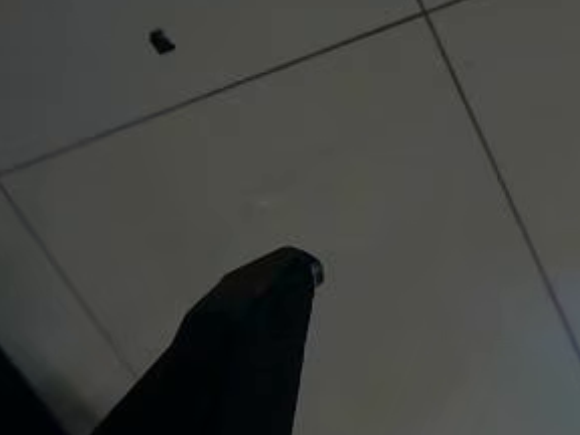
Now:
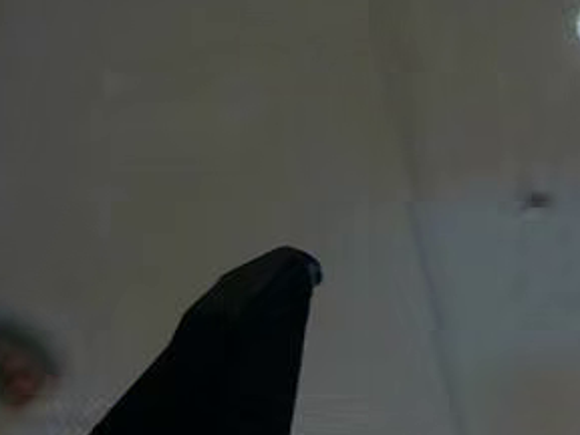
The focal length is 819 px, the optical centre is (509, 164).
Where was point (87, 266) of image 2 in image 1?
out of view
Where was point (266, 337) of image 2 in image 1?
on the gripper
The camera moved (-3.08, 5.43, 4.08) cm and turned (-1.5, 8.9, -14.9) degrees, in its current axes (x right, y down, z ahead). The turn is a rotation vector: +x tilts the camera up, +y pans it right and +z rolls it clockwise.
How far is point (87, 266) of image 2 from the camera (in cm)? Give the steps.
In image 1: out of view, so can't triangulate
Depth ≈ 79.5 cm
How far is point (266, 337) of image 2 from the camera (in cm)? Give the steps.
In image 1: it moves with the camera, so can't triangulate
Depth ≈ 9.0 cm
